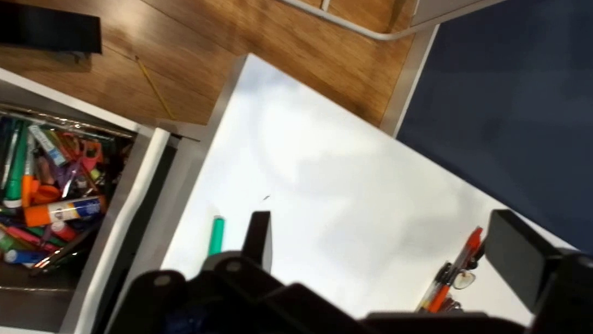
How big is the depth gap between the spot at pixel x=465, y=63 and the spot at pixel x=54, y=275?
557 mm
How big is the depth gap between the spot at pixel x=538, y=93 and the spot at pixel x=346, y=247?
499 mm
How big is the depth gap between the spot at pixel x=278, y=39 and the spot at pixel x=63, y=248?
559 mm
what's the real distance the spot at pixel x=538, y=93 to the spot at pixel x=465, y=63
268 mm
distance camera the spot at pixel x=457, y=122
1084 mm
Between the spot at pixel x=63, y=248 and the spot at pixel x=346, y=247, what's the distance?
414 mm
